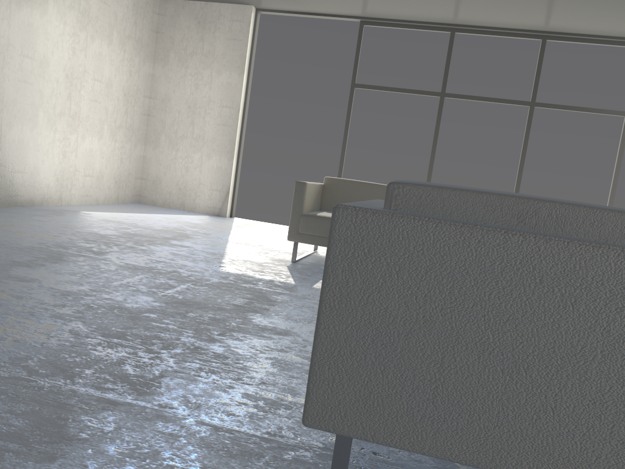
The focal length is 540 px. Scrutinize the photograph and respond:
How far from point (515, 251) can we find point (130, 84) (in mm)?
6097

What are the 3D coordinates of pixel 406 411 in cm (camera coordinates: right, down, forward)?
(17, 33, 100)

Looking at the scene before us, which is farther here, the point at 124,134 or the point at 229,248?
the point at 124,134

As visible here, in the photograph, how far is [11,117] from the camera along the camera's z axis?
4.61m

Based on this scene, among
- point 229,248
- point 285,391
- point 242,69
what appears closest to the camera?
point 285,391

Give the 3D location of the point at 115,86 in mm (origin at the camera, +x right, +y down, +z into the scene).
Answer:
(-2171, -1633, 5970)

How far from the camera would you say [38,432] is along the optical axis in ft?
3.90

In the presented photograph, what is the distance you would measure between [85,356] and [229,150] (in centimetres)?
504

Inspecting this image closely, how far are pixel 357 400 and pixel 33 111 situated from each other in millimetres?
4825

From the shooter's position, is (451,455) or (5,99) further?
(5,99)

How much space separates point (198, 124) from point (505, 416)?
6080mm

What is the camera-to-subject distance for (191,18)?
647 cm

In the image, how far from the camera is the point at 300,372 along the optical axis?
178 centimetres

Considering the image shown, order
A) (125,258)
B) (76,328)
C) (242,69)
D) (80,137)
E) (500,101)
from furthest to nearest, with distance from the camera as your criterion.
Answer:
(242,69) > (500,101) > (80,137) > (125,258) > (76,328)

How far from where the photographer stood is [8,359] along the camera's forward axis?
1.55 m

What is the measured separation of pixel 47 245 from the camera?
330 centimetres

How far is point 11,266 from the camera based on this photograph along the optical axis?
2638 millimetres

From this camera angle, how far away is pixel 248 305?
8.32ft

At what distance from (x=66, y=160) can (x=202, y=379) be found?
4.48m

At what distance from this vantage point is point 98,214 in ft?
16.8

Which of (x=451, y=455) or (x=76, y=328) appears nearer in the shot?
(x=451, y=455)

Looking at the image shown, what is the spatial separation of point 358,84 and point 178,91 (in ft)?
7.16

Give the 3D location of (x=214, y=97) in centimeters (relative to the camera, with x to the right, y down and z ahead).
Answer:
(-117, -164, 648)
